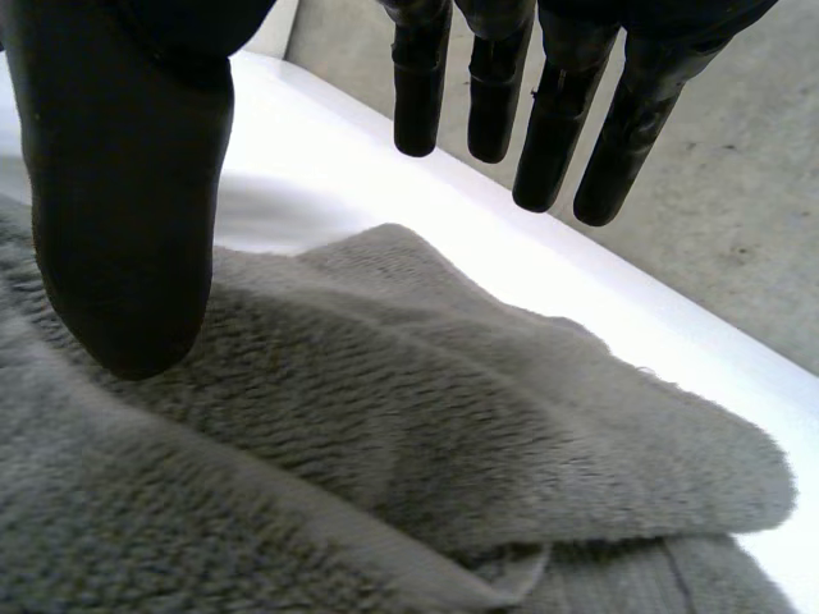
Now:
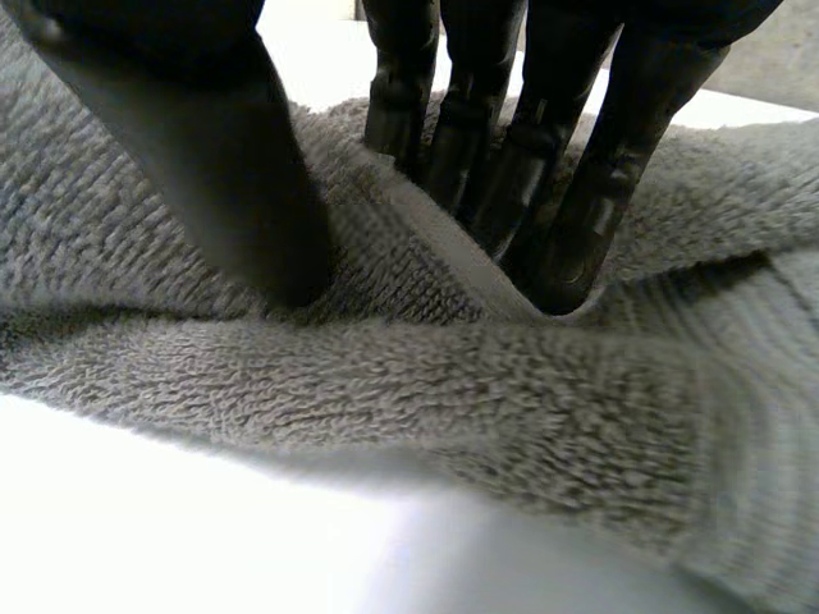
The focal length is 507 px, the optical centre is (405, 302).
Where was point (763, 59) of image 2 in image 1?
[626, 224]
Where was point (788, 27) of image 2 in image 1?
[647, 206]
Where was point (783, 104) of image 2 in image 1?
[634, 264]
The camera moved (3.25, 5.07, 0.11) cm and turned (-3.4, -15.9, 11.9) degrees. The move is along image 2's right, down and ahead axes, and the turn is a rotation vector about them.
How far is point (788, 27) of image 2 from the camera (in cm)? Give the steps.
Same point in image 1: (647, 206)
Lens distortion: small
Without the rotation = (647, 206) rotated by (3.4, 15.9, -11.9) degrees = (821, 77)
Shift in y = 77 − 27 = 50 px
Pixels from centre = 77 − 302 = -225 px
Depth = (focal length × move down − pixels from centre × move ahead) / shift = (507 × 5.07 − (-225) × 0.11) / 50 = (2570.49 − (-24.75)) / 50 = 2595.24 / 50 = 51.9 cm
